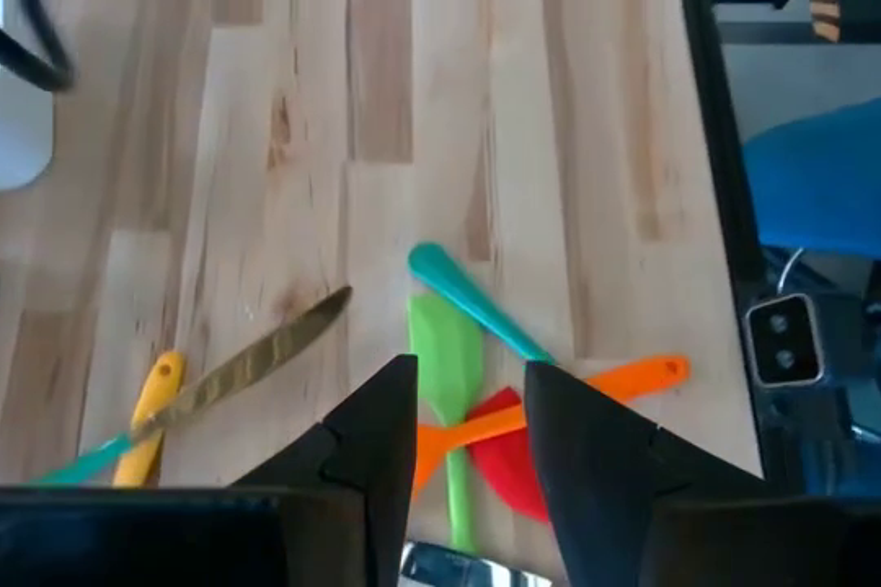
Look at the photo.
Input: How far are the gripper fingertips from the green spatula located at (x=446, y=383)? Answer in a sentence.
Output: Measured from the fingertips, the green spatula located at (x=446, y=383) is 0.173 m away.
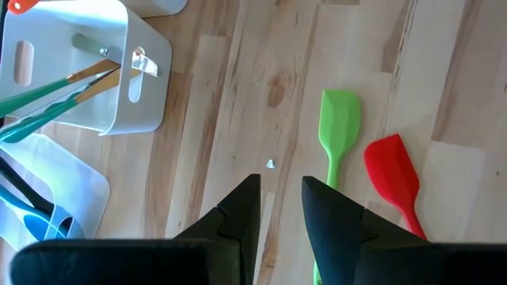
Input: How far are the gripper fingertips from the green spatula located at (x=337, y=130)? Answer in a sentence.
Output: Measured from the fingertips, the green spatula located at (x=337, y=130) is 0.168 m away.
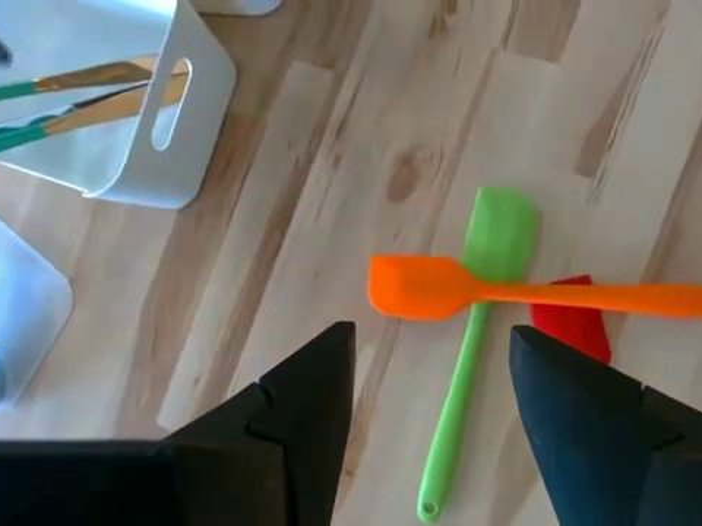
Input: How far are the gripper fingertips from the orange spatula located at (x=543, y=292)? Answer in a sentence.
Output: Measured from the fingertips, the orange spatula located at (x=543, y=292) is 0.182 m away.
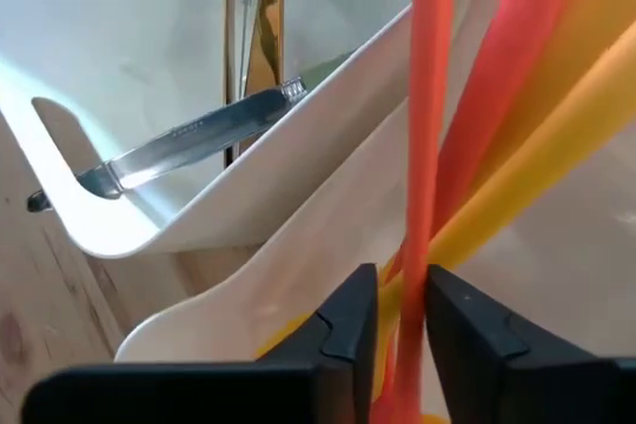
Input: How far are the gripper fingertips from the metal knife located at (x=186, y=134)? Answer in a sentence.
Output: Measured from the fingertips, the metal knife located at (x=186, y=134) is 0.118 m away.
